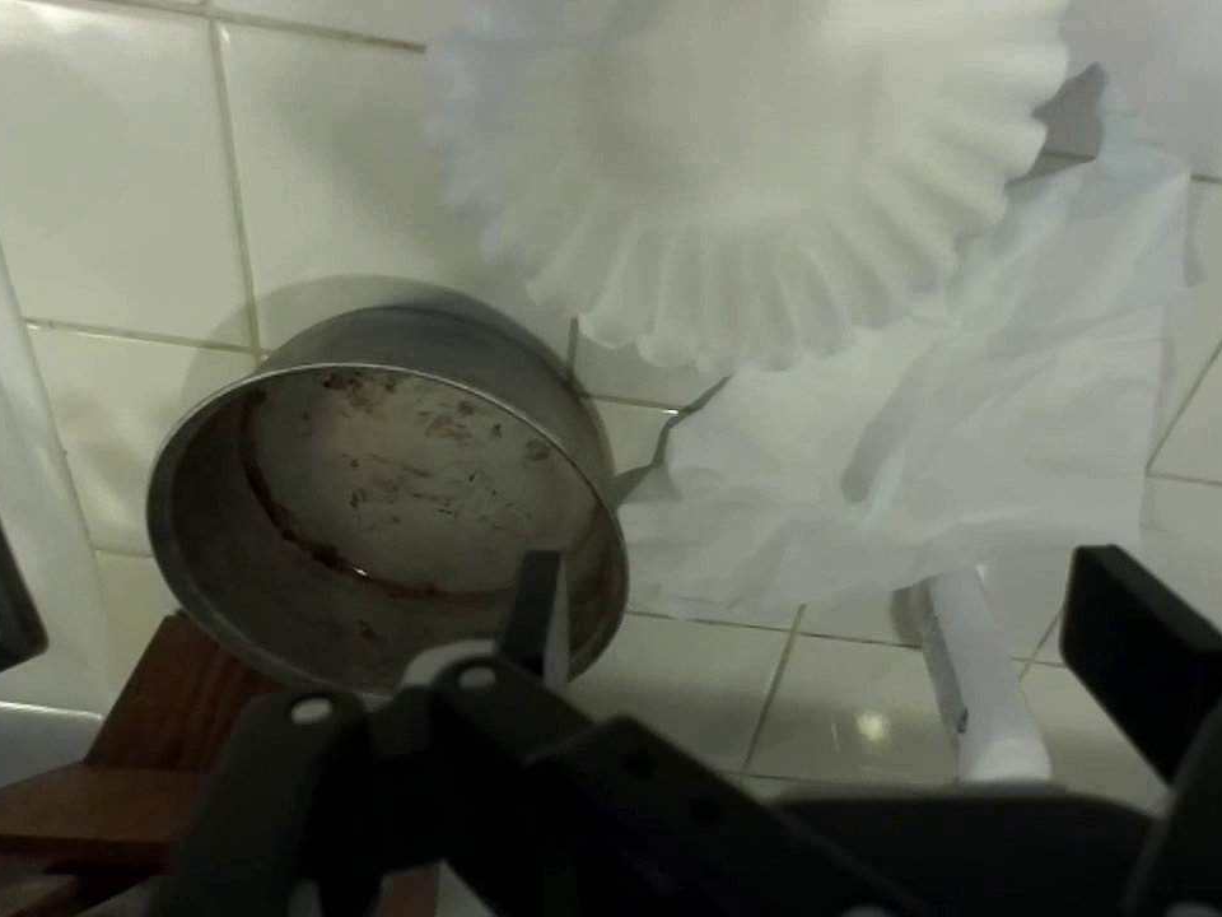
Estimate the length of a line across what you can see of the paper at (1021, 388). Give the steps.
True span ≈ 19.5 cm
Opposite edges: (736, 608), (1182, 264)
Apparent span = √((1182 − 736)² + (608 − 264)²) = 563 px
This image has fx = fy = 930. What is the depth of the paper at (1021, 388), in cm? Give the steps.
Distance = focal length × true span / apparent span = 930 × 19.5 / 563 = 32.2 cm
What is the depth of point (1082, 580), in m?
0.153
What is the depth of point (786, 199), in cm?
29.2
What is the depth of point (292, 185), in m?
0.297
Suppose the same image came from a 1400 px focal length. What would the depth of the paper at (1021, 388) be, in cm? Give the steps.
Distance = focal length × true span / apparent span = 1400 × 19.5 / 563 = 48.5 cm
